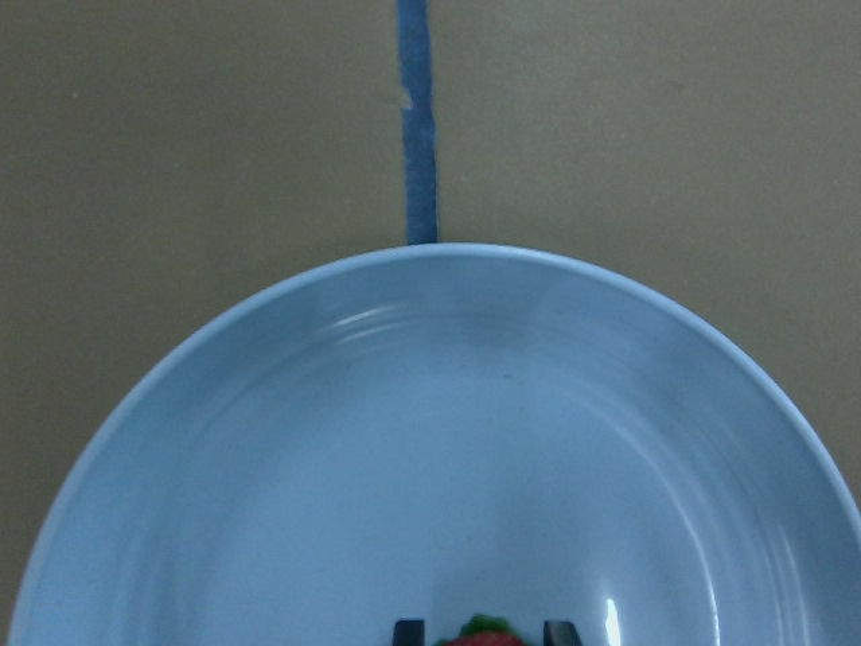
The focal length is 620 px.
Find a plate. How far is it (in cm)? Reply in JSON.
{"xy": [440, 434], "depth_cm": 17.1}
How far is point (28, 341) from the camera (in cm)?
17.1
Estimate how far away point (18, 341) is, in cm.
17.0
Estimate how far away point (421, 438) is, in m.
0.171
